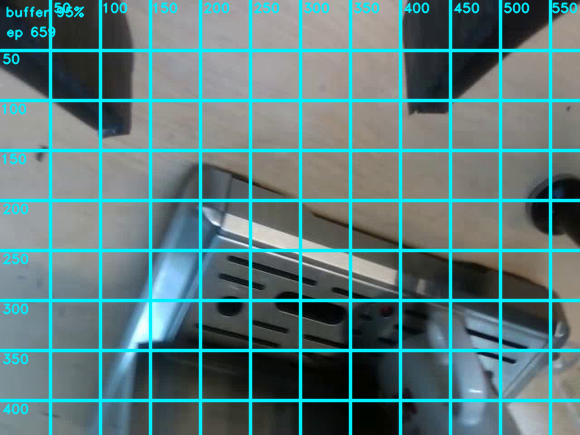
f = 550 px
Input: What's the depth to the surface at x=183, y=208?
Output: 36.6 cm
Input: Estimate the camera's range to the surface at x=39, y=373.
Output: 47.8 cm
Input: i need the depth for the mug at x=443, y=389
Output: 37.1 cm
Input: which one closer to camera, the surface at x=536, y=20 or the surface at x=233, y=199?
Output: the surface at x=536, y=20
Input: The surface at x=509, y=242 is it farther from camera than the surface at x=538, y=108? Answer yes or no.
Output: yes
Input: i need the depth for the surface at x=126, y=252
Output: 42.3 cm
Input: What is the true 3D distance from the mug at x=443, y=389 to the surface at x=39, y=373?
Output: 33.3 cm
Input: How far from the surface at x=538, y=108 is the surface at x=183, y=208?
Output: 25.7 cm
